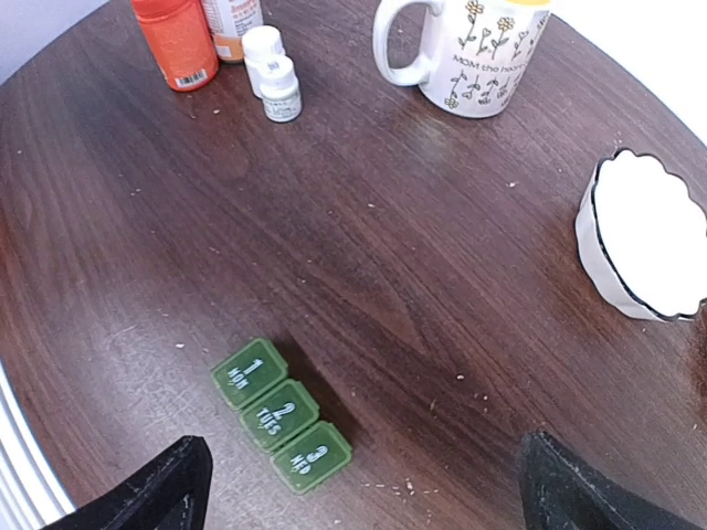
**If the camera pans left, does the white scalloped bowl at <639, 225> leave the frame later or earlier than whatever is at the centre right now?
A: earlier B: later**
A: earlier

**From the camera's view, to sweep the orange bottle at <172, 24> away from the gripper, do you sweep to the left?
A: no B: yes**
B: yes

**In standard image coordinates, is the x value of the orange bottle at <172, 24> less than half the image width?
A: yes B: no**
A: yes

